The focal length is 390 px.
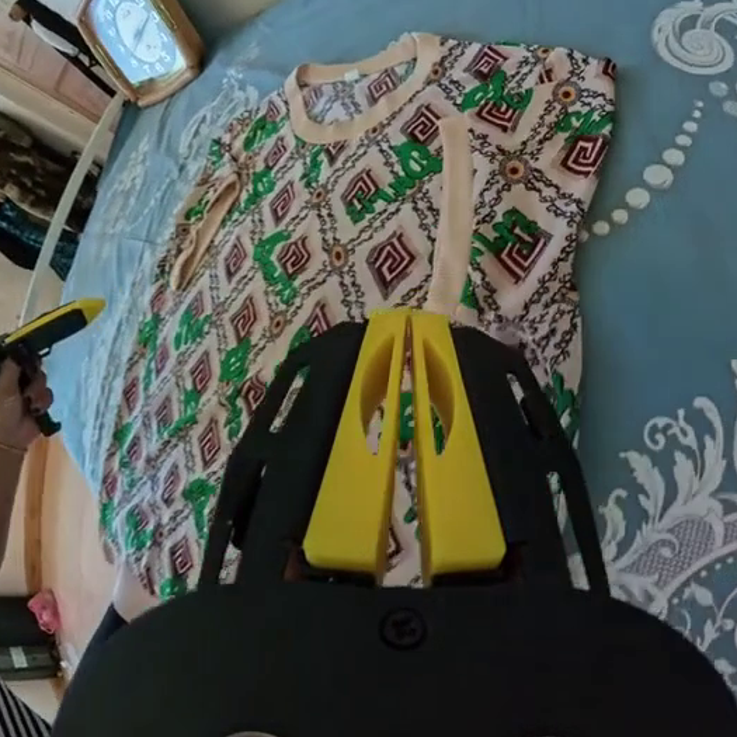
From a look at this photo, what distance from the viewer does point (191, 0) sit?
2.234ft

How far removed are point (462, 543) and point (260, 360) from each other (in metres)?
0.385

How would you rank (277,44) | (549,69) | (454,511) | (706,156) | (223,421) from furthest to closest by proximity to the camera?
(277,44), (223,421), (549,69), (706,156), (454,511)

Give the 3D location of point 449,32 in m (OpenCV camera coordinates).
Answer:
(0.092, -0.404, 0.362)

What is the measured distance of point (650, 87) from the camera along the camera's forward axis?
0.228m

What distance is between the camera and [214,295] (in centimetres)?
50.7

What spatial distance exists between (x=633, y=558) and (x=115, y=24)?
153.3cm

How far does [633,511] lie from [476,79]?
0.413m

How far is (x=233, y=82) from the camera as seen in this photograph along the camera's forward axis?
0.657 meters

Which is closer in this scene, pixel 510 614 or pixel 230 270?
pixel 510 614

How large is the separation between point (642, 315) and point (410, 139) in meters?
0.287

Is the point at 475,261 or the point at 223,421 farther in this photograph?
the point at 223,421

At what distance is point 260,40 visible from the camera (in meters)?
0.642

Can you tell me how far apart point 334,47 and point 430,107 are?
11.03 inches

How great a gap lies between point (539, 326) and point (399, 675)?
24.9 cm

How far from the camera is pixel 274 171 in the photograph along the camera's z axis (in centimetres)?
49.1

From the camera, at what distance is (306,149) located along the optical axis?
0.462 meters

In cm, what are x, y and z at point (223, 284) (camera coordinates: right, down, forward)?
(-19.3, -10.8, 49.8)

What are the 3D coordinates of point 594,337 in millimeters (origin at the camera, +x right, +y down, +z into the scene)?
(154, -19, 241)

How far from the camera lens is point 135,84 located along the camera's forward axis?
37.26 inches

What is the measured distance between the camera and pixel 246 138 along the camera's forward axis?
1.826 ft

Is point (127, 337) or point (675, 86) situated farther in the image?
point (127, 337)

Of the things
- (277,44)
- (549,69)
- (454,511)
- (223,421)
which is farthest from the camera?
(277,44)
